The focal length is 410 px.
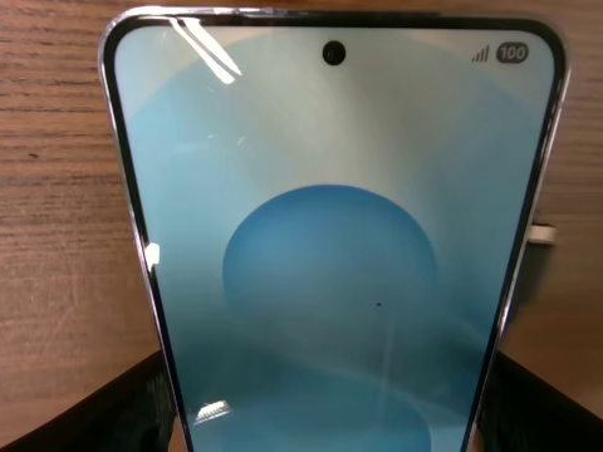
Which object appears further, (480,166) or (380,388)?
(380,388)

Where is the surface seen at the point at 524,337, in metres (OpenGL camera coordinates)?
(0.091, -0.045, -0.159)

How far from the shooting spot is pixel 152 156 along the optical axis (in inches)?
2.68

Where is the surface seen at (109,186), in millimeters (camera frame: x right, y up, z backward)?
(-48, 10, -106)

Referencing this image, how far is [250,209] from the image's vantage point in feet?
0.232

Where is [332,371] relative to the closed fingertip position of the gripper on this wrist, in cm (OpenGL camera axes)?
(0.1, 0.4, 1.1)

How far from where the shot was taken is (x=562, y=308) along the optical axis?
15.4 centimetres

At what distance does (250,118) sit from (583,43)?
9.8 centimetres

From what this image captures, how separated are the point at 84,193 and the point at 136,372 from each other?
5.0cm

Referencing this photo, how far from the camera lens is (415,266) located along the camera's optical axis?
7.3cm

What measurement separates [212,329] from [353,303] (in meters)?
0.028

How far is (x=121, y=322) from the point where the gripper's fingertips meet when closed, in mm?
68

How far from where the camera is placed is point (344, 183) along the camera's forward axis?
0.221 feet

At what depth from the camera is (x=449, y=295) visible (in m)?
0.075

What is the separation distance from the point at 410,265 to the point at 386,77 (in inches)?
1.30

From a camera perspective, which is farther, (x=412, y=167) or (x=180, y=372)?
(x=180, y=372)

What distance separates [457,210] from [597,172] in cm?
9.1

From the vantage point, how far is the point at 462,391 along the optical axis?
0.085m

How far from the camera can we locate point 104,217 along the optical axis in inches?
4.33

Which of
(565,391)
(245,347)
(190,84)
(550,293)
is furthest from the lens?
(565,391)

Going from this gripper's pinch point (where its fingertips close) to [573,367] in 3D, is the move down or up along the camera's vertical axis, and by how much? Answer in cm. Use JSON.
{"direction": "down", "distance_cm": 3.0}

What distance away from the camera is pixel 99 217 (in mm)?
110

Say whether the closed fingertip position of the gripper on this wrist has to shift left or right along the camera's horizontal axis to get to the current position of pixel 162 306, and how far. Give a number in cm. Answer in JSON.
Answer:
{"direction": "left", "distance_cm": 3.2}

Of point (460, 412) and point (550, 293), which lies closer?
point (460, 412)

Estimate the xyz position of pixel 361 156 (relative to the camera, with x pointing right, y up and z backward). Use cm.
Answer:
(1.0, 1.1, -6.5)

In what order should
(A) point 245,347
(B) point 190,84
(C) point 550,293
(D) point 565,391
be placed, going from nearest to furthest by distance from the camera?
(B) point 190,84
(A) point 245,347
(C) point 550,293
(D) point 565,391

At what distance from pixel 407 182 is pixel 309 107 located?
2.0 cm
